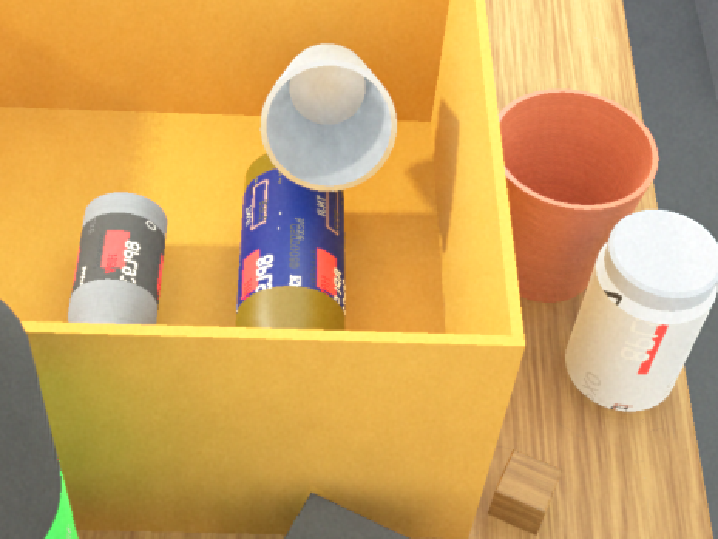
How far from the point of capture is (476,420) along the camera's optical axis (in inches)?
21.27

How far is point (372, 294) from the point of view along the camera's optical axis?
28.30 inches

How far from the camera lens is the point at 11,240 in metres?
0.726

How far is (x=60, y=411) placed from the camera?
1.742ft

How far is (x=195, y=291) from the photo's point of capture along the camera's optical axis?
0.712 m

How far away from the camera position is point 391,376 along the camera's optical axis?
0.512 meters

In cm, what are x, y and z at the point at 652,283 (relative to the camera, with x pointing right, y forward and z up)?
(14.2, 60.3, -0.7)

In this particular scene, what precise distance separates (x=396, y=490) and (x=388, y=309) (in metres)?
0.149

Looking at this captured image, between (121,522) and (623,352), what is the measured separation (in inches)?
10.53

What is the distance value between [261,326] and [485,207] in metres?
0.137

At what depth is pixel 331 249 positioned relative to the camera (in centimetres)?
67.3

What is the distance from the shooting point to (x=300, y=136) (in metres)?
0.707

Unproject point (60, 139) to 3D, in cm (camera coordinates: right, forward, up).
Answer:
(-18.8, 77.9, 8.2)

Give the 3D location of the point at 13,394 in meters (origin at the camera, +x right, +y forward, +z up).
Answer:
(-0.109, 0.388, -0.039)

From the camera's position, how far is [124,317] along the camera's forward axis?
64.7 cm
